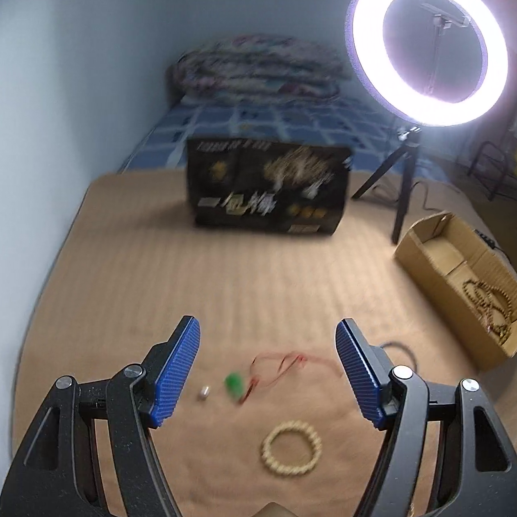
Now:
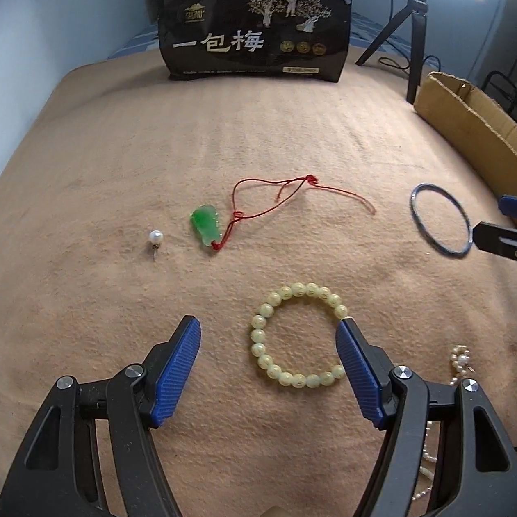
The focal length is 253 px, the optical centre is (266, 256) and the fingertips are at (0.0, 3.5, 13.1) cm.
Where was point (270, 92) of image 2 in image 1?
[278, 257]
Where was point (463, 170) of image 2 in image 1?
[425, 317]
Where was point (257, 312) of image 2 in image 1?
[266, 436]
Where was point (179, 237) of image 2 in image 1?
[219, 391]
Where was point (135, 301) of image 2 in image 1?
[194, 428]
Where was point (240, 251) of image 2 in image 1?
[256, 403]
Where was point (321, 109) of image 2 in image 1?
[316, 277]
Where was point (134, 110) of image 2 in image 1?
[168, 259]
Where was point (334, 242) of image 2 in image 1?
[314, 396]
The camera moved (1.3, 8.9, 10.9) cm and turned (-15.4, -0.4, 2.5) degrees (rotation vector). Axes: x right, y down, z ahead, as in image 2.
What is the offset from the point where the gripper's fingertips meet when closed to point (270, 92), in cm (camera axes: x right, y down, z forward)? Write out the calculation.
Match in image 1: (278, 257)
Lens distortion: too large to triangulate
Depth ≈ 24.2 cm
Right of the camera ≈ 0.5 cm
Down from the camera ≈ -18.6 cm
Offset = (right, down, depth) - fingertips = (0.5, -18.6, 24.2) - (0.0, 3.5, 13.1) = (0.5, -22.1, 11.1) cm
Would the fingertips close on that exact spot? no
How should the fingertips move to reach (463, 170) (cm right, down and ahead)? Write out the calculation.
Match in image 1: (425, 317)
Lens distortion: too large to triangulate
Depth ≈ 20.8 cm
Right of the camera ≈ 22.2 cm
Down from the camera ≈ -9.7 cm
Offset = (right, down, depth) - fingertips = (22.2, -9.7, 20.8) - (0.0, 3.5, 13.1) = (22.2, -13.2, 7.7) cm
Would the fingertips close on that exact spot? no
